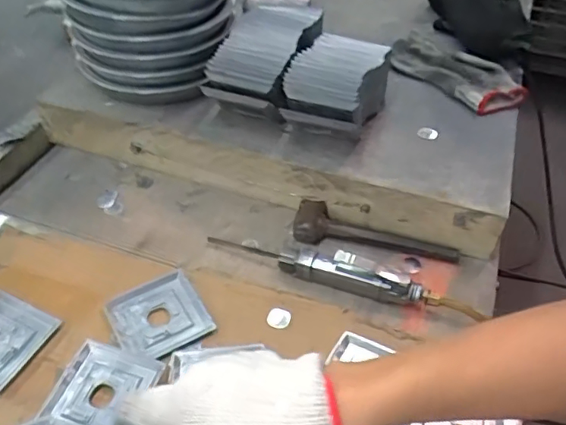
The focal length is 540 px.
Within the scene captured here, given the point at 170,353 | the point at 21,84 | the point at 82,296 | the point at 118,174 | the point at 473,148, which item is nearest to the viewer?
the point at 170,353

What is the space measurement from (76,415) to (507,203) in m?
0.472

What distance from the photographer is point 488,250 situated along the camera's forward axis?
59.8cm

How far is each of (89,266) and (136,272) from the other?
0.056 meters

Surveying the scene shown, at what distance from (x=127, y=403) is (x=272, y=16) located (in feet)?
1.769

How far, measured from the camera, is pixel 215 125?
671mm

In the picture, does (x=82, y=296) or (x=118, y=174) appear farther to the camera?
(x=118, y=174)

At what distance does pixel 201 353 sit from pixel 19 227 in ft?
0.965

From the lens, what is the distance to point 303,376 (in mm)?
333

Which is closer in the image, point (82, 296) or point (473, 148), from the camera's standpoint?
point (82, 296)

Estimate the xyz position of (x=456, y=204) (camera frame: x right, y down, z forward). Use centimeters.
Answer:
(18.5, -0.8, 57.4)

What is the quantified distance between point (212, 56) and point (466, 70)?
33.5 centimetres

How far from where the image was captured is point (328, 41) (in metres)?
0.651

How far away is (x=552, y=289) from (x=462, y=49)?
918 mm

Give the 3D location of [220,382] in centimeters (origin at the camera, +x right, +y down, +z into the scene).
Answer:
(-3.8, 10.3, 32.6)

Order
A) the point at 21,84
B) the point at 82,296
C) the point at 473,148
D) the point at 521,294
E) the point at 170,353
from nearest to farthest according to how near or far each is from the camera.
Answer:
the point at 170,353 < the point at 82,296 < the point at 473,148 < the point at 21,84 < the point at 521,294

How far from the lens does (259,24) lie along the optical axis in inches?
27.45

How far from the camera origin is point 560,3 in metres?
1.666

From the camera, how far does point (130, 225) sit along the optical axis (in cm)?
65.2

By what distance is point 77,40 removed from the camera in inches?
27.12

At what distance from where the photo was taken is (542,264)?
57.48 inches

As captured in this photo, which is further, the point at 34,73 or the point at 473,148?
the point at 34,73

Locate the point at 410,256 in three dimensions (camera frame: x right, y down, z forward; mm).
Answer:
(144, 50, 613)
